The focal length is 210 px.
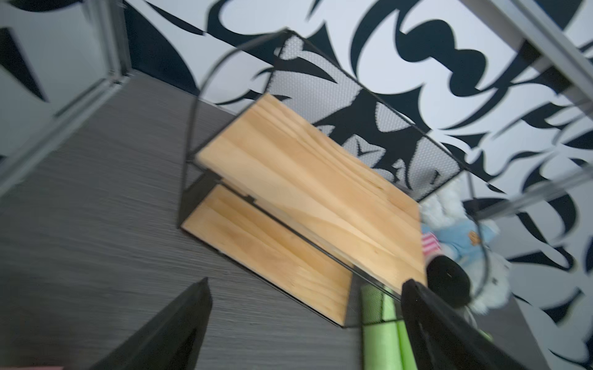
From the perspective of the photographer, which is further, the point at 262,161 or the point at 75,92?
the point at 75,92

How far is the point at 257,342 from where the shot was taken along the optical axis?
0.275 m

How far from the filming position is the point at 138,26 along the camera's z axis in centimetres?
39.1

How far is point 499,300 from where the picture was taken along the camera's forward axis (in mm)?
450

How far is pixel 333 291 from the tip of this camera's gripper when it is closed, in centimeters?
29.9

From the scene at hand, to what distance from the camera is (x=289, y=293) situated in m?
0.325

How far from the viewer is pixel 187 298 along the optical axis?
79mm

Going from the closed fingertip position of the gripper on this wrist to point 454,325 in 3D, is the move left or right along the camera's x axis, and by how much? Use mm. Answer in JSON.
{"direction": "right", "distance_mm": 46}

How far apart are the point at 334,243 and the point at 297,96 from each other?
35.5cm

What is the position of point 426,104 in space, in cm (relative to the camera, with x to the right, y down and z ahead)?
(29.1, -16.1, 48.8)

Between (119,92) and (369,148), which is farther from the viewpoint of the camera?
(369,148)

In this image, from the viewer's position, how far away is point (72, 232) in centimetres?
25.2

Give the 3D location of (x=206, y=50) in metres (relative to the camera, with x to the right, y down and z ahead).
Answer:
(-0.190, -0.237, 0.410)

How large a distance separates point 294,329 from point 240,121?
0.928ft

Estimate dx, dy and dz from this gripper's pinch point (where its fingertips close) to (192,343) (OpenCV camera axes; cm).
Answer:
(-4.3, 1.0, -1.5)

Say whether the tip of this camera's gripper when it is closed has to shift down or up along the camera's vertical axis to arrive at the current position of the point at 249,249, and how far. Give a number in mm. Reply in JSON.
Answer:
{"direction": "down", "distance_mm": 55}

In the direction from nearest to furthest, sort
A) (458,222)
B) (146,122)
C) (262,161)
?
(262,161), (146,122), (458,222)

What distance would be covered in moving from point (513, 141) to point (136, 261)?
837mm

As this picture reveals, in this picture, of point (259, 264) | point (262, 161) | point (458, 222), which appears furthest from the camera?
point (458, 222)

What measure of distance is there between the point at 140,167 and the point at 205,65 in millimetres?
233

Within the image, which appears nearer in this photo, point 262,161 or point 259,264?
point 262,161

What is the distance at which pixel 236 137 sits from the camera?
228 millimetres

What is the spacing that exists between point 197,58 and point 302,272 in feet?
1.438

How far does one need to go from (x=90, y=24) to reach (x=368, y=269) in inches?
22.53

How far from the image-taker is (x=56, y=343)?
203 mm

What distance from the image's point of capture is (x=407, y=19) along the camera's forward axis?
0.373m

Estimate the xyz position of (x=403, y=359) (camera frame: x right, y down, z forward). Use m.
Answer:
(0.154, 0.260, 0.316)
